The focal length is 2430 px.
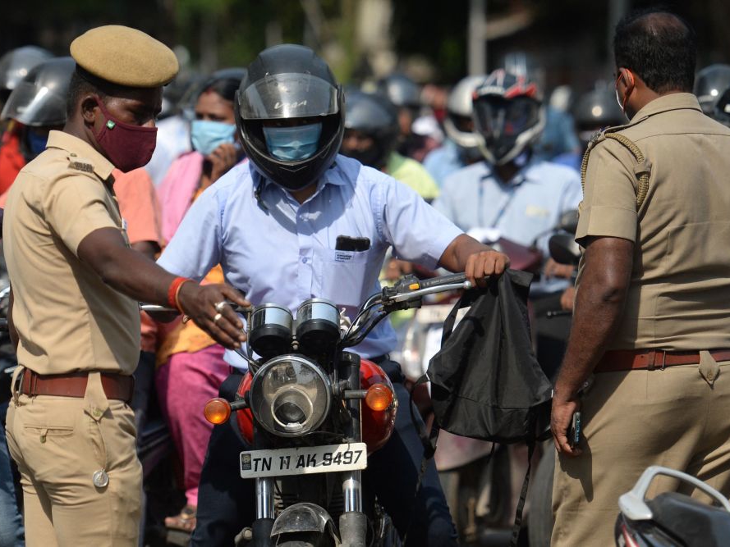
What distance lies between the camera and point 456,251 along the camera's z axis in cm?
889

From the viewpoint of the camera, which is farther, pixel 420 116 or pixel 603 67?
pixel 603 67

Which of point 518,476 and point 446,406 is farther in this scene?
point 518,476

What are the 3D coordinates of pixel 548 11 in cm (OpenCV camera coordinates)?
(566, -812, 7511)

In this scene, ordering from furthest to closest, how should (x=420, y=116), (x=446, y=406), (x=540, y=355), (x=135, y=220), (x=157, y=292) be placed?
(x=420, y=116) → (x=540, y=355) → (x=135, y=220) → (x=446, y=406) → (x=157, y=292)

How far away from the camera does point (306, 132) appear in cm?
884

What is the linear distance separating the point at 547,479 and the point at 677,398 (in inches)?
138

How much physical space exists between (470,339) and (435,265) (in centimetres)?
71

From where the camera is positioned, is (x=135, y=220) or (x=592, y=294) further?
(x=135, y=220)

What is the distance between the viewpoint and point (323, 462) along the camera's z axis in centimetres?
767

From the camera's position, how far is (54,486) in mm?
7370

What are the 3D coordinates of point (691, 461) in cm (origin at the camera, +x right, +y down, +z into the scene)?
(109, 63, 812)

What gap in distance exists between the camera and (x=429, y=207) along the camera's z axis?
361 inches

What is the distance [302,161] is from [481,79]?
36.6 ft

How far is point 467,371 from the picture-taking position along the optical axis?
27.8ft

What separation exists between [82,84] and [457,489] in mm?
5182

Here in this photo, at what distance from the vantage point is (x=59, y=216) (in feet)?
23.4

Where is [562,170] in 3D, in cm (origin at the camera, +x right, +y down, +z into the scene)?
(121, -63, 1488)

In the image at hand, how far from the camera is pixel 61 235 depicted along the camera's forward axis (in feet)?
23.4

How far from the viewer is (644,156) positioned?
773cm

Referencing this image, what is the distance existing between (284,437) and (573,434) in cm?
102

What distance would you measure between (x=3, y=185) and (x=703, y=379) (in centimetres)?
777

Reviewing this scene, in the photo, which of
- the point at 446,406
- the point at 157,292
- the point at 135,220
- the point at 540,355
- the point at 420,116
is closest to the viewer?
the point at 157,292
